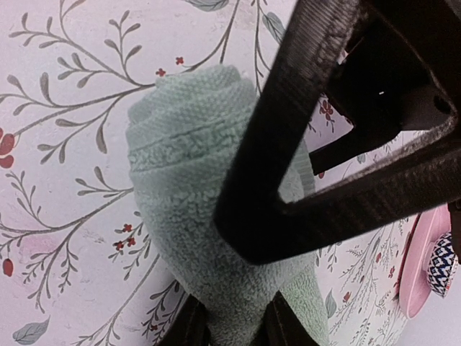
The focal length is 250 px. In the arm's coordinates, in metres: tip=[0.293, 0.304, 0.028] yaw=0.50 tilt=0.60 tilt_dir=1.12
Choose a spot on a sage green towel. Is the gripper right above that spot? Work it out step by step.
Sage green towel: pixel (188, 125)
Going straight down, the gripper lands at: (234, 297)
Gap right in the picture ≈ -0.021 m
Gap up in the picture ≈ 0.068 m
Picture right, in the arm's axes = (cos(yaw), sin(yaw)) = (cos(0.50), sin(0.50)) = (0.878, 0.479)
Picture up, in the arm's axes = (-sin(yaw), cos(yaw)) = (-0.479, 0.878)
Move = gap right * picture right + gap up * picture up = -0.021 * (0.878, 0.479) + 0.068 * (-0.479, 0.878) = (-0.051, 0.050) m
Target = tip + move = (0.293, 0.304) + (-0.051, 0.050) = (0.242, 0.354) m
Distance to move = sqrt((-0.051)^2 + 0.050^2) = 0.071 m
Lined up (within 0.02 m)? 0.071 >= 0.02, so no
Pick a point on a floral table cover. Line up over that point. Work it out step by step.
Floral table cover: pixel (85, 280)
Going straight down, the gripper lands at: (234, 297)
Gap right in the picture ≈ -0.059 m
Gap up in the picture ≈ 0.008 m
Picture right, in the arm's axes = (cos(yaw), sin(yaw)) = (cos(0.50), sin(0.50)) = (0.878, 0.479)
Picture up, in the arm's axes = (-sin(yaw), cos(yaw)) = (-0.479, 0.878)
Move = gap right * picture right + gap up * picture up = -0.059 * (0.878, 0.479) + 0.008 * (-0.479, 0.878) = (-0.056, -0.021) m
Target = tip + move = (0.293, 0.304) + (-0.056, -0.021) = (0.237, 0.283) m
Distance to move = sqrt((-0.056)^2 + (-0.021)^2) = 0.060 m
Lined up already (within 0.02 m)? 0.060 >= 0.02, so no
